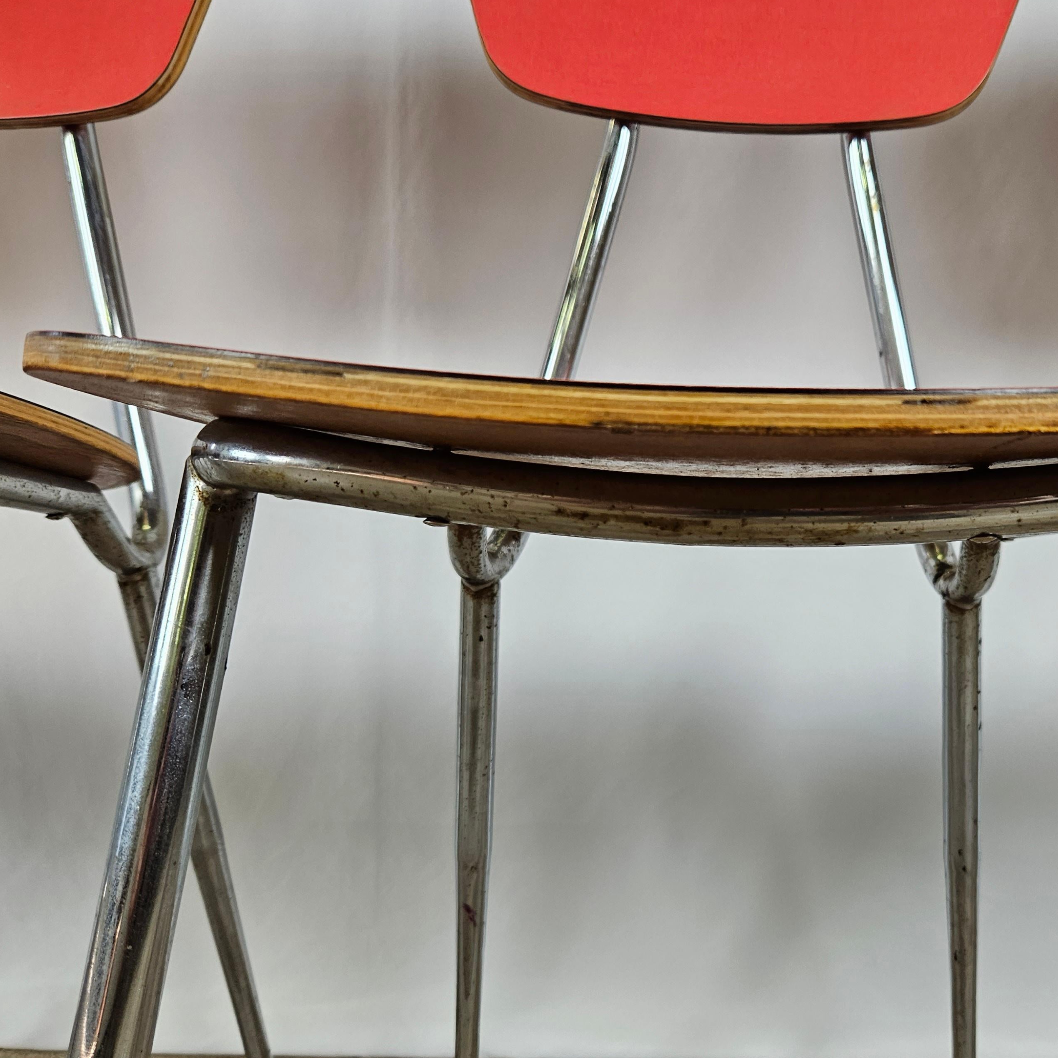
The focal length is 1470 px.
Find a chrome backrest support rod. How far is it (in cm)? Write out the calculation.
Position in the image: (113, 318)
Endpoints: (76, 124), (163, 544)
Span in pixels = sqrt((163 - 76)^2 + (544 - 124)^2) = 429 px
Actual span: about 22.3 cm
Depth = focal length * actual span / span in pixels = 1470 * 22.3 / 429 = 76.4 cm
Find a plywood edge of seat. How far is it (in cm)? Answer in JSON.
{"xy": [713, 413], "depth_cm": 38.3}
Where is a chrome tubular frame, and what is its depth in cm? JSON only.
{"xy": [703, 521], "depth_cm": 44.6}
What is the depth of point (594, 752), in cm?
97.0
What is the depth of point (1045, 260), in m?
0.96
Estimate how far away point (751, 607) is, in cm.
97.2
